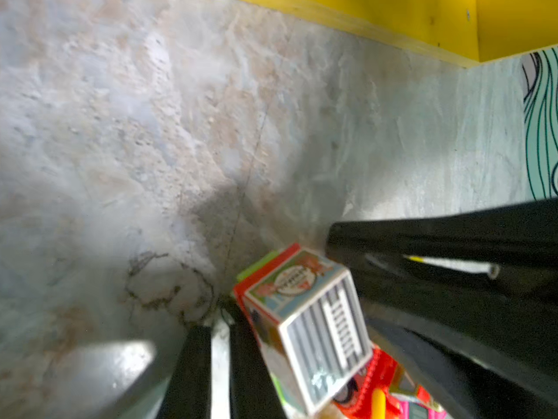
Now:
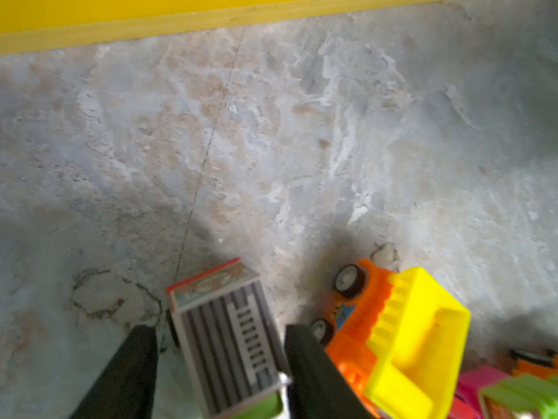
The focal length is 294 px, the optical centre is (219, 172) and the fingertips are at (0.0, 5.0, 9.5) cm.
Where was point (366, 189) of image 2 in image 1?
[353, 189]
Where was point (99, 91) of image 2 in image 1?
[169, 40]
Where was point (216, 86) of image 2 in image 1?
[271, 71]
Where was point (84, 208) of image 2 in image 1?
[145, 179]
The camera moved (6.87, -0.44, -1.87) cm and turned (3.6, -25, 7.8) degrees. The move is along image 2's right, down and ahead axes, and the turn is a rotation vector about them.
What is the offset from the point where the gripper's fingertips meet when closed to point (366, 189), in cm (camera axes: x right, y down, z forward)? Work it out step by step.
Same point in image 1: (353, 189)
Lens distortion: small
Corrected for the turn = (353, 189) rotated by (-3.6, 25, -7.8) degrees = (568, 181)
Disparity in x = 568 - 366 = 202 px
Pixels from centre = 568 - 219 = 349 px
Depth = (focal length * move right - pixels from centre * move ahead) / disparity = (294 * 6.87 - 349 * (-1.87)) / 202 = (2019.78 - (-652.63)) / 202 = 2672.41 / 202 = 13.2 cm
Right of the camera = (x - centre x) * depth / focal length = (366 - 219) * 13.2 / 294 = 6.6 cm
Down from the camera = (y - centre y) * depth / focal length = (189 - 172) * 13.2 / 294 = 0.8 cm
Offset = (right, down, depth) - fingertips = (6.6, 0.8, 13.2) - (0.0, 5.0, 9.5) = (6.6, -4.2, 3.7) cm
Would closing now pinch that exact spot? no
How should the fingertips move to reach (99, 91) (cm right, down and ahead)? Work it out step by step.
Same point in image 1: (169, 40)
Lens distortion: small
Corrected for the turn = (169, 40) rotated by (-3.6, 25, -7.8) degrees = (283, 60)
Disparity in x = 283 - 99 = 184 px
Pixels from centre = 283 - 219 = 64 px
Depth = (focal length * move right - pixels from centre * move ahead) / disparity = (294 * 6.87 - 64 * (-1.87)) / 184 = (2019.78 - (-119.68)) / 184 = 2139.46 / 184 = 11.6 cm
Right of the camera ~ -4.7 cm
Down from the camera ~ -3.0 cm
Offset = (right, down, depth) - fingertips = (-4.7, -3.0, 11.6) - (0.0, 5.0, 9.5) = (-4.7, -8.0, 2.1) cm
Would closing now pinch that exact spot? no
